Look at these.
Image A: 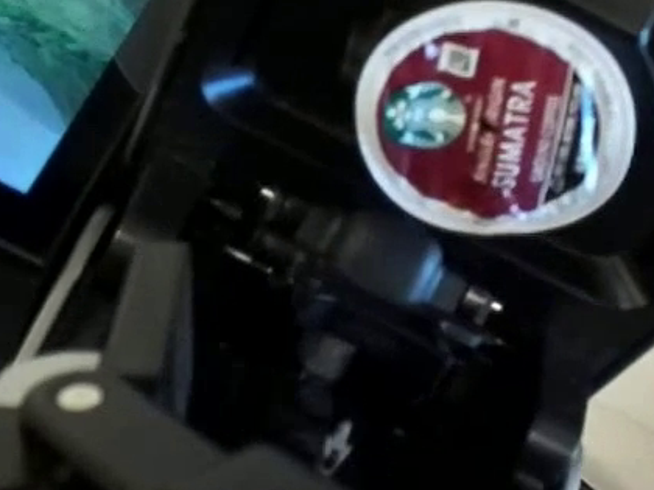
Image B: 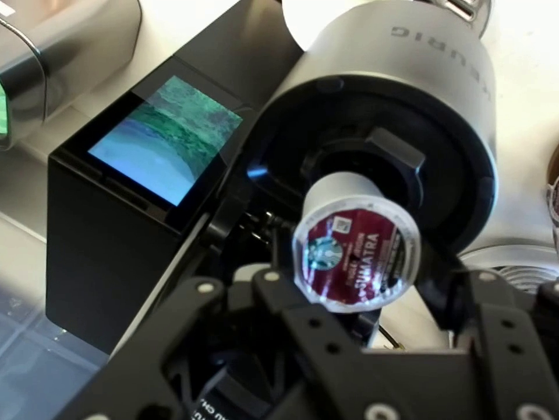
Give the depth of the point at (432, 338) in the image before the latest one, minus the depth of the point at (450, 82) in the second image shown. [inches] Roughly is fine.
3 inches
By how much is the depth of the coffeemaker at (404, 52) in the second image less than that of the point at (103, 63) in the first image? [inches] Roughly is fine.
3 inches
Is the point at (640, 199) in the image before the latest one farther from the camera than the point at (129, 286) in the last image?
no
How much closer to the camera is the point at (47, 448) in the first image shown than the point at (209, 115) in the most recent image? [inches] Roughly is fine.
7 inches
